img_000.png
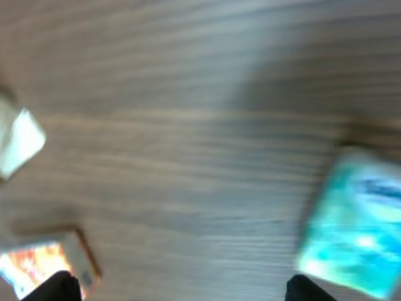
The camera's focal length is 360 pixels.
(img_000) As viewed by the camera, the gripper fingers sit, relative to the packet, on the left.
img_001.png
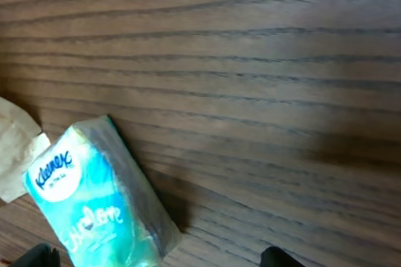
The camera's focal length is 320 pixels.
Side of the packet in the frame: left.
